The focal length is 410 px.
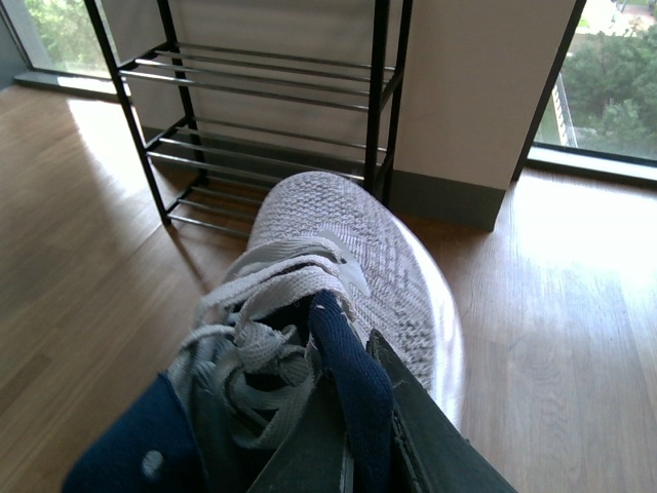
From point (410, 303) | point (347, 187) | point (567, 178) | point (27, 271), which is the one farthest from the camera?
point (567, 178)

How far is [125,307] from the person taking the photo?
81.4 centimetres

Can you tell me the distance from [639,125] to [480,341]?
2.393ft

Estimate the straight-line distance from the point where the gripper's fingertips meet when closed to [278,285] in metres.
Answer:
0.03

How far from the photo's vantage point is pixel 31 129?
139.9cm

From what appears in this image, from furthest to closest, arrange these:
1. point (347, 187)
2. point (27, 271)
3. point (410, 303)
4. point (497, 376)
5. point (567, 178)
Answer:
point (567, 178)
point (27, 271)
point (497, 376)
point (347, 187)
point (410, 303)

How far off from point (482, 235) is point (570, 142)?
0.38m

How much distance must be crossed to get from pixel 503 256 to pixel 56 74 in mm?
1749

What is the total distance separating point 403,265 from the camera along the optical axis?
17.6 cm

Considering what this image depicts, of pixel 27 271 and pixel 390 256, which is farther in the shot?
pixel 27 271

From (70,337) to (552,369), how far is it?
876mm

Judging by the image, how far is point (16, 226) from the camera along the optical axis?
3.284ft

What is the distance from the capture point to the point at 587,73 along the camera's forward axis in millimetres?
969

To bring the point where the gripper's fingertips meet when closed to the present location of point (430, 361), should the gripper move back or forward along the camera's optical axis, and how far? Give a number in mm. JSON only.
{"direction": "forward", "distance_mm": 43}

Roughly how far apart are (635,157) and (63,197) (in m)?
1.52

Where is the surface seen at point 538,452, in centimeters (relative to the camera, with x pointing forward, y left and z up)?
(60.7, -31.4, -30.1)

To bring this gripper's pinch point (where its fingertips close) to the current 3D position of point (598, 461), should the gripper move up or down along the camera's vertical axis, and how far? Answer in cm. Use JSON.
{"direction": "down", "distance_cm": 28.8}

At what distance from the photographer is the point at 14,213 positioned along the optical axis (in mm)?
1040

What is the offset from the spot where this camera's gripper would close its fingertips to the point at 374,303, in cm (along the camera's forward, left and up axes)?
(5.2, -0.9, 0.3)

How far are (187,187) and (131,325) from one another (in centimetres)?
42.7

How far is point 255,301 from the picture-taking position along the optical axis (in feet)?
0.37

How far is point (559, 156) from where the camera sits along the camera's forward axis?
106.2 cm

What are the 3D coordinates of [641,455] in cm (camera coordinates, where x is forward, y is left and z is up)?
(60.8, -46.8, -30.6)

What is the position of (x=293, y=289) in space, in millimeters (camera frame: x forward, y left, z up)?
(110, 10, -10)

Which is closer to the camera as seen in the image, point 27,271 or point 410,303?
point 410,303

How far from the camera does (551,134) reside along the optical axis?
1.07 meters

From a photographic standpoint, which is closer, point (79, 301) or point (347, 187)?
point (347, 187)
